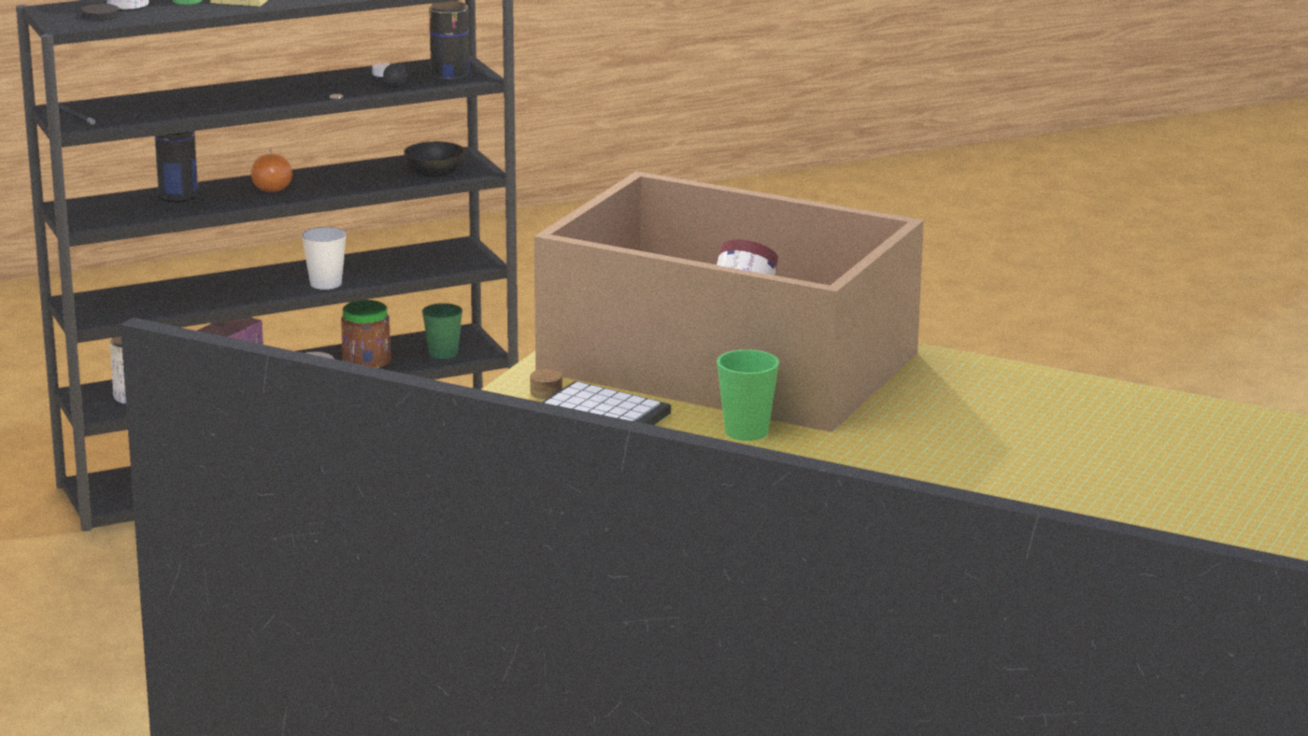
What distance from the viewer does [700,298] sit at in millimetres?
3202

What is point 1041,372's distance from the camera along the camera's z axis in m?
3.348

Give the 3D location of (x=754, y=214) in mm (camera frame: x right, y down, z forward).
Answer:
(121, -185, 3418)

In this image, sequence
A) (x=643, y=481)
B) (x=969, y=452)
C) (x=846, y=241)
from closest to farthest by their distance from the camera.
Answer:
(x=643, y=481)
(x=969, y=452)
(x=846, y=241)

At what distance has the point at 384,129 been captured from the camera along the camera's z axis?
6029mm

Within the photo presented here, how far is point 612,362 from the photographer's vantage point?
3.287 m

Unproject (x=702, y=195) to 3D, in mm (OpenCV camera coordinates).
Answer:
(58, -209, 3442)

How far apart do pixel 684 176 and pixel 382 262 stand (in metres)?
1.565

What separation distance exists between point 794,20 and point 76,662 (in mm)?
2646

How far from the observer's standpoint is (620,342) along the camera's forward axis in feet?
10.733

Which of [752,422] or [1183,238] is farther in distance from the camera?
[1183,238]

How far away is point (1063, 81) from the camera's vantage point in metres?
6.698

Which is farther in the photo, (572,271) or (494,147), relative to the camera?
(494,147)

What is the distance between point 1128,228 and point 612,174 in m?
1.138

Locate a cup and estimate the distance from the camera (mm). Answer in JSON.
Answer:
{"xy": [746, 392], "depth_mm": 3131}

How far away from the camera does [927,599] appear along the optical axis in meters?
2.347

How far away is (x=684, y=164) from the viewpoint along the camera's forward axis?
6.360m

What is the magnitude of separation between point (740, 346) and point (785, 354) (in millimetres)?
55
